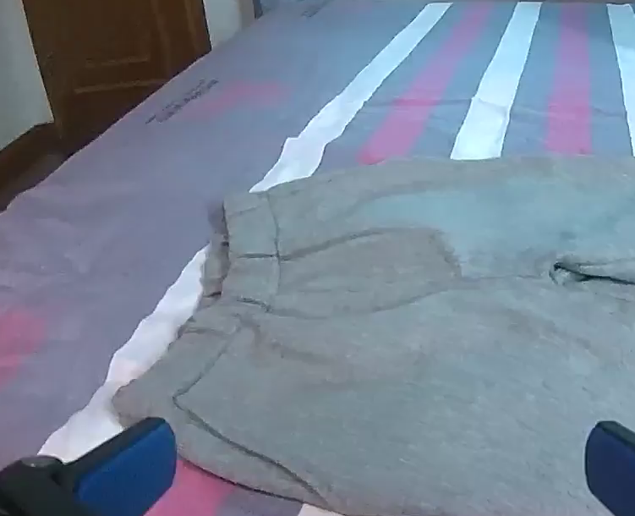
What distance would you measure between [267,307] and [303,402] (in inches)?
4.44

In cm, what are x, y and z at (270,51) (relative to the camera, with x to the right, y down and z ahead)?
(-9.0, -37.8, 111.7)

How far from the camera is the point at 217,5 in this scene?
1.992 metres

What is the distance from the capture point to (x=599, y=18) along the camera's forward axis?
1094mm

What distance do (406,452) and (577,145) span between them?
17.31 inches

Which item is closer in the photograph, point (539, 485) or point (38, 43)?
point (539, 485)

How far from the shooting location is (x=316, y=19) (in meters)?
1.294

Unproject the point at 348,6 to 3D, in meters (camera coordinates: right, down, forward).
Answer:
(0.062, -0.570, 1.353)

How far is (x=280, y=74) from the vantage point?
990 mm

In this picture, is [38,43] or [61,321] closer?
[61,321]

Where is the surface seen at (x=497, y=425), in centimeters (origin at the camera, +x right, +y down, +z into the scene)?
(10.8, 10.1, 36.3)

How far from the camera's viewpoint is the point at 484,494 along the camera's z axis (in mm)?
323

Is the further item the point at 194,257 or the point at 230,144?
the point at 230,144

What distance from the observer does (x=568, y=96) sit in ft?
2.519

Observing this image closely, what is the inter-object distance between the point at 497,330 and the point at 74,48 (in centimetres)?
228.8

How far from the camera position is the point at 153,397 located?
42.5 centimetres

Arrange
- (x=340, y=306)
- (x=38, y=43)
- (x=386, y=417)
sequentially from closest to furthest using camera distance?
(x=386, y=417), (x=340, y=306), (x=38, y=43)

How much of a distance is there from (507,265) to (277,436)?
0.235m

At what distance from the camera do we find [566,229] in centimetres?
51.7

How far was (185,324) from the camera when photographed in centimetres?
49.5

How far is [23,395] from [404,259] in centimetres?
33.1

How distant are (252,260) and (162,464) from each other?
423mm

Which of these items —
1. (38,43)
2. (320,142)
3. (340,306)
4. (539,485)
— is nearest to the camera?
(539,485)
